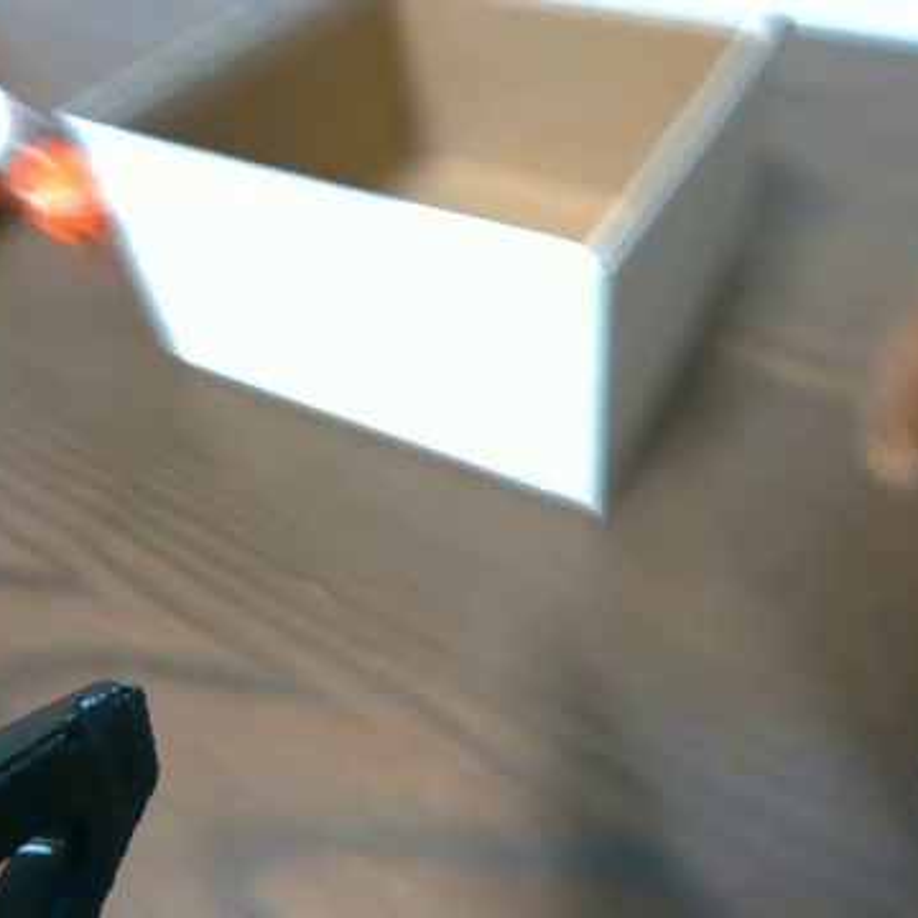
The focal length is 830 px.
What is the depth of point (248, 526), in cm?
28.1
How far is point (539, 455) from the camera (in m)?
0.277
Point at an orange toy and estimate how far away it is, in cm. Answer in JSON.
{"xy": [49, 182], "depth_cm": 38.4}
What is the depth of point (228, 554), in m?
0.273
